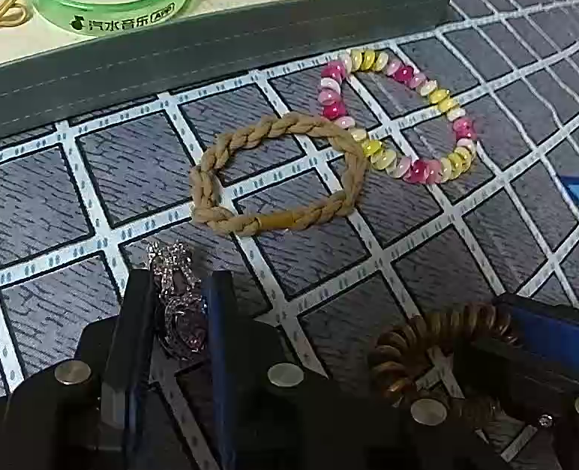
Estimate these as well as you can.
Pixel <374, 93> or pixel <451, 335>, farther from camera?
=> pixel <374, 93>
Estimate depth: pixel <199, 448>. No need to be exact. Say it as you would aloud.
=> eleven centimetres
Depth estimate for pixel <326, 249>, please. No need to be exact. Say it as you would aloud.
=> fifteen centimetres
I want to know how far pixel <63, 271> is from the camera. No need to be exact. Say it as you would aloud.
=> twelve centimetres
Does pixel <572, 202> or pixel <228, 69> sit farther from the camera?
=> pixel <572, 202>
